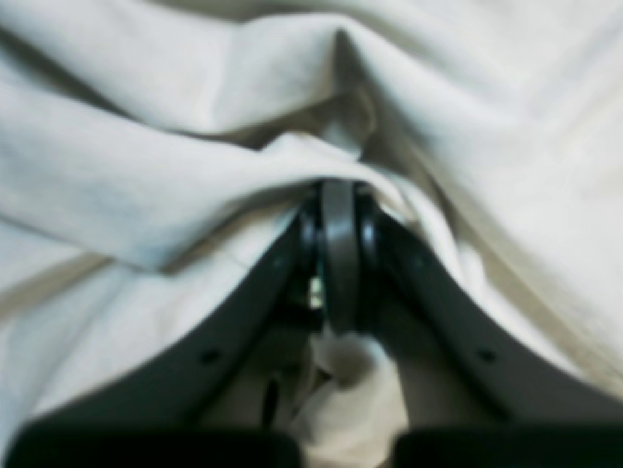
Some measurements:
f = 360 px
Question: Find which of the surface at x=445, y=355 and the surface at x=0, y=374 lies farther from the camera.
Answer: The surface at x=0, y=374 is more distant.

Question: Find which of the surface at x=58, y=446 and the surface at x=339, y=293 lies farther from the camera.
Answer: The surface at x=339, y=293 is more distant.

Question: How far into the scene is the surface at x=440, y=338, counting from the camera? Give it in inches.
Answer: Roughly 2.4 inches.

Question: Guess how far the surface at x=498, y=370 is from the lens. Give it in inches.
Answer: About 2.0 inches from the camera.

